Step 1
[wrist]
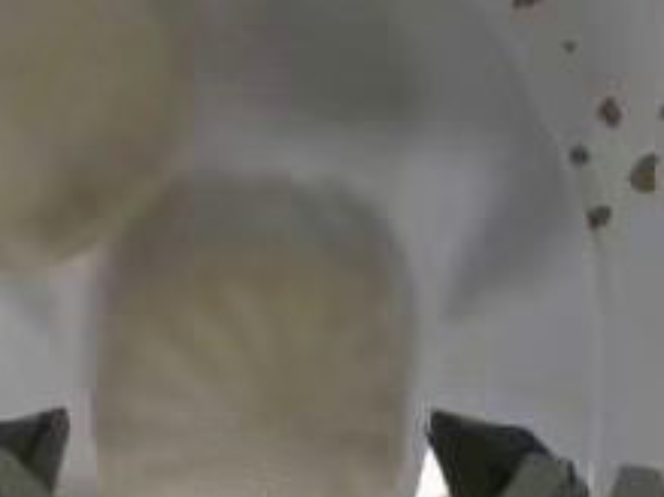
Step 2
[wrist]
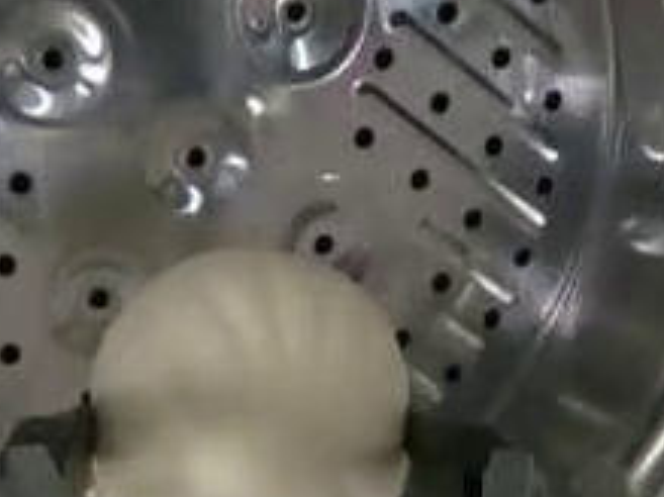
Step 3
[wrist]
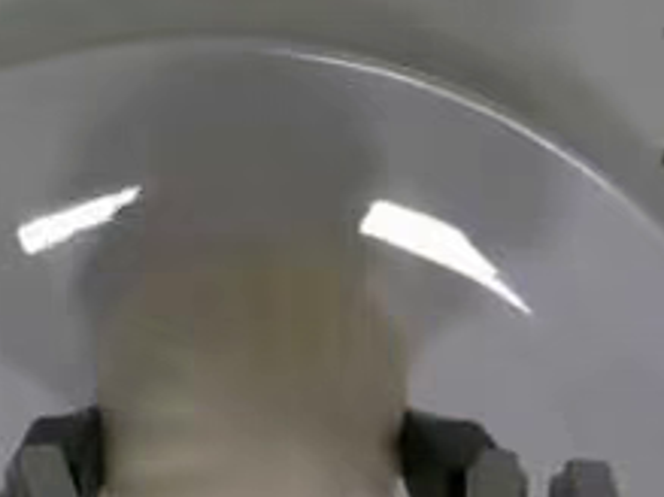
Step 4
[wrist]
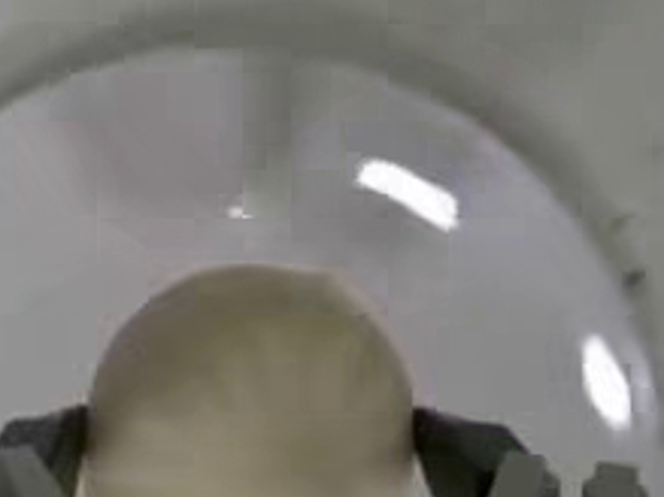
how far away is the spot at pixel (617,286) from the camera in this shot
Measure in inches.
15.9 in
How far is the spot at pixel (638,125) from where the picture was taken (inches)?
15.8 in
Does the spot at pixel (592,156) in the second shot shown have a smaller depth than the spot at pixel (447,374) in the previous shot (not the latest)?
no
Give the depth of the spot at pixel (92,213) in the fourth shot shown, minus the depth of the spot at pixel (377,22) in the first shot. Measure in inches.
3.4 in
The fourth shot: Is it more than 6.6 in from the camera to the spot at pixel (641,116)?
yes
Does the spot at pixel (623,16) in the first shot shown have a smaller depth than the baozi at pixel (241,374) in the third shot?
no
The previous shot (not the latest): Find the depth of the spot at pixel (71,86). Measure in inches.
8.4 in
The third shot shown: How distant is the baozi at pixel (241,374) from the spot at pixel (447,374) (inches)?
2.2 in
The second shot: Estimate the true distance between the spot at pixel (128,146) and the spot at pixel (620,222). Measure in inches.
6.2 in
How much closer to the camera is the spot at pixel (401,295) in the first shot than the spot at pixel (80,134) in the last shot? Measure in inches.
2.2 in
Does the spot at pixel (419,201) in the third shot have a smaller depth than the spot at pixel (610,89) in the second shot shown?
yes
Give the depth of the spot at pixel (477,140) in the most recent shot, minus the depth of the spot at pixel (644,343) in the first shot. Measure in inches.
2.2 in
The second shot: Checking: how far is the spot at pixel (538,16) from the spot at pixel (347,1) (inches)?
2.5 in
